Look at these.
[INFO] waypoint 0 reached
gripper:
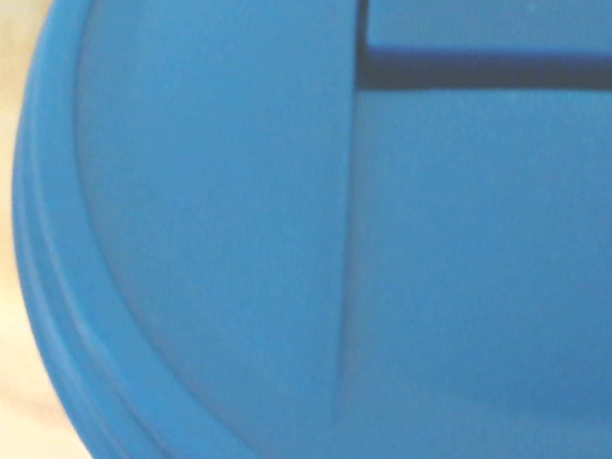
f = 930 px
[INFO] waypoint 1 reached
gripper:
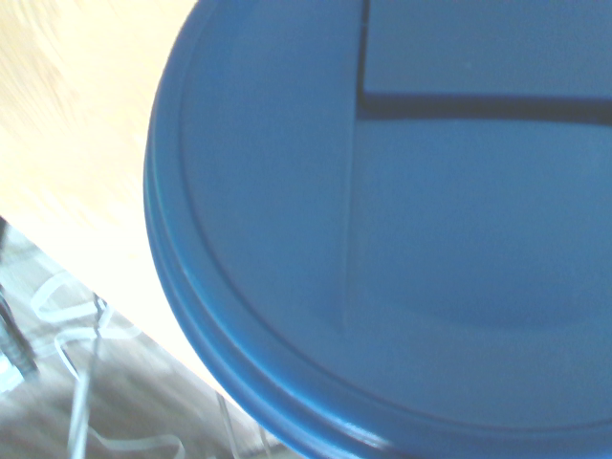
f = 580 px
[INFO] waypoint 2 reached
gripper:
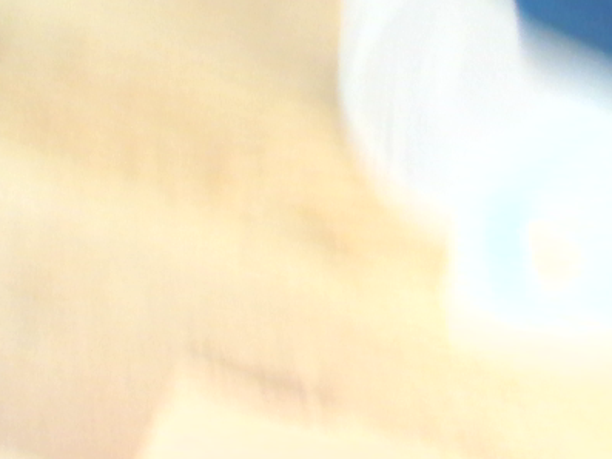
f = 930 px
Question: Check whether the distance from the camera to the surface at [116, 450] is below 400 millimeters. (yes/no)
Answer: yes

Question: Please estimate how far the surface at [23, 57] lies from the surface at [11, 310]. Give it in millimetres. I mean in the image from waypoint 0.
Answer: Around 137 millimeters.

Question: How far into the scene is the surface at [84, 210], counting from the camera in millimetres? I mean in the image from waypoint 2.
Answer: I'd say 307 millimeters.

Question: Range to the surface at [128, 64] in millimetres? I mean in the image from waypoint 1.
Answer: The depth is 362 millimeters.

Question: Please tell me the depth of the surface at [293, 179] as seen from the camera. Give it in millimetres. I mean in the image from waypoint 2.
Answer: Roughly 309 millimeters.

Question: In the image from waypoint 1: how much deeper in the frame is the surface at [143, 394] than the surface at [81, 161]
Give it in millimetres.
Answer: Around 1186 millimeters, I think.

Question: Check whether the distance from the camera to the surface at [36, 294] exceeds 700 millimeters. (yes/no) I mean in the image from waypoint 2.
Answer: no

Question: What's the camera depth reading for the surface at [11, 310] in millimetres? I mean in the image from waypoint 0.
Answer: It's 447 millimeters away.

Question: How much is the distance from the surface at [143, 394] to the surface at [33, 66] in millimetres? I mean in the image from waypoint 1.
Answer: It comes to 1384 millimeters.

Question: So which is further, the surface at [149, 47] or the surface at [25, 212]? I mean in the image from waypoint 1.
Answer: the surface at [25, 212]

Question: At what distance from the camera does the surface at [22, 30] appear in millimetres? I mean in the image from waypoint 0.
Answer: Somewhere near 497 millimeters.

